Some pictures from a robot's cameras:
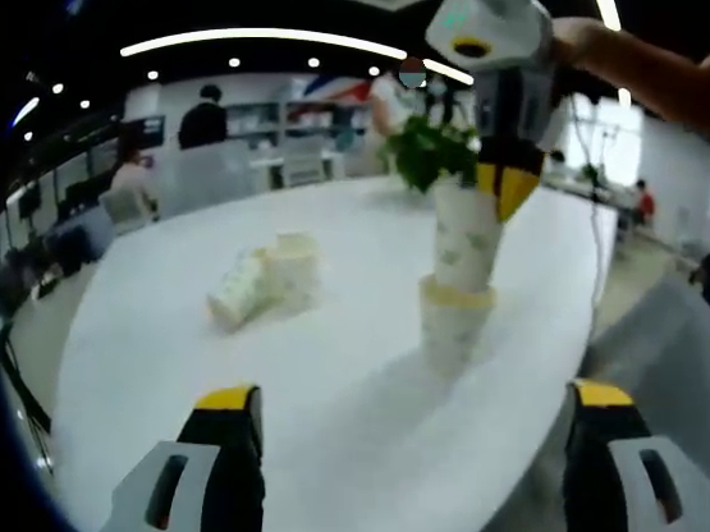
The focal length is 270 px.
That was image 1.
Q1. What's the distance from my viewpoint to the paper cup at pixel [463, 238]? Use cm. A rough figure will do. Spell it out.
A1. twenty centimetres

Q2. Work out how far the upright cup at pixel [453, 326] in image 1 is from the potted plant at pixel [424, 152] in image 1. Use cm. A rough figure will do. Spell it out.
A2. sixty-two centimetres

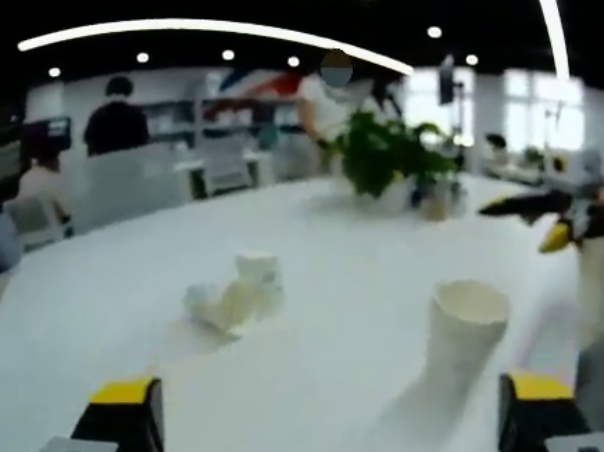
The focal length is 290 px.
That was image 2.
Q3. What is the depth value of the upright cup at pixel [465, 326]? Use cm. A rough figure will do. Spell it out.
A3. nineteen centimetres

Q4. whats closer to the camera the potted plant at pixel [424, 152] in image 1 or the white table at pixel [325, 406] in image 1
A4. the white table

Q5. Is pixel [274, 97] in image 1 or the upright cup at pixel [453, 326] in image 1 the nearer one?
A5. the upright cup at pixel [453, 326] in image 1

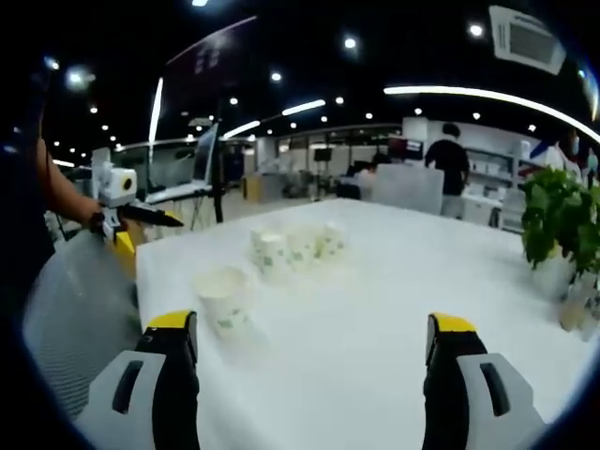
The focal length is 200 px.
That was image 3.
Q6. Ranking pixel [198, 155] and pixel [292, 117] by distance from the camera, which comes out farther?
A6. pixel [292, 117]

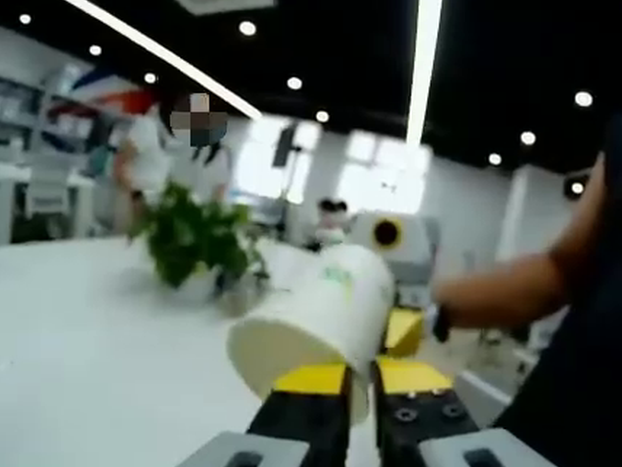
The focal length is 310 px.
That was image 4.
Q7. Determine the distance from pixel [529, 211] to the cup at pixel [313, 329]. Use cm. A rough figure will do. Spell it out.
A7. five hundred twenty-six centimetres

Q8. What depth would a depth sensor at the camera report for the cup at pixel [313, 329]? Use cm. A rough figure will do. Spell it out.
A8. ten centimetres

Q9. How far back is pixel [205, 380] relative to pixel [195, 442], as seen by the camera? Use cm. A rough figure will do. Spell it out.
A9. sixteen centimetres

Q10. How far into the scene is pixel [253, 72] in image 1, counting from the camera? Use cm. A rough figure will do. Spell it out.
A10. three hundred ninety-six centimetres

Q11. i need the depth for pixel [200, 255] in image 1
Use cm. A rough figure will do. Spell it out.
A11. fifty-six centimetres

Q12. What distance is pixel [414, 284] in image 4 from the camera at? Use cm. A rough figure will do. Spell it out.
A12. twenty-five centimetres

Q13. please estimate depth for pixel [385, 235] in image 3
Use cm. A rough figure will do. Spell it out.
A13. sixty-two centimetres

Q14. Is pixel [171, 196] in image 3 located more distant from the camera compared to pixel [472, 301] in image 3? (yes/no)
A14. yes

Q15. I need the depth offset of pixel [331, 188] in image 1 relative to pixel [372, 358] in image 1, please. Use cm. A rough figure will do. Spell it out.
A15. eighty-six centimetres

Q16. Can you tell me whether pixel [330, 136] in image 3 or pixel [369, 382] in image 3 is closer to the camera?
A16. pixel [369, 382] in image 3

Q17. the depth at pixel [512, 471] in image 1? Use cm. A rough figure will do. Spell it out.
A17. fifteen centimetres

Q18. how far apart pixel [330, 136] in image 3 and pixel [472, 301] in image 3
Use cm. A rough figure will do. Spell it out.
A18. five hundred fifty-four centimetres

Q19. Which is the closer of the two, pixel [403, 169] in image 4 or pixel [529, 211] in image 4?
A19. pixel [529, 211] in image 4

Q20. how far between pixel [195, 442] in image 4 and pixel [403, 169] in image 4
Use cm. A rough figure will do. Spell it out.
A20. five hundred fifty-two centimetres

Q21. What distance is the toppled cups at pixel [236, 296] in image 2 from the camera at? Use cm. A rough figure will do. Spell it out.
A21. thirty-five centimetres

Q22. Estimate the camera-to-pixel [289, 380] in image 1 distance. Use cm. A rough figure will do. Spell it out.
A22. twenty-six centimetres

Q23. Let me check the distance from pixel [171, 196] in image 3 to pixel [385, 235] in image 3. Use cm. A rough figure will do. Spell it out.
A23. seventy-six centimetres

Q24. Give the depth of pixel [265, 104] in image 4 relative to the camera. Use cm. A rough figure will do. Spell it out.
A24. five hundred sixty-nine centimetres

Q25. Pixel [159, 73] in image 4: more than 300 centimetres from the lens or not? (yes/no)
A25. yes

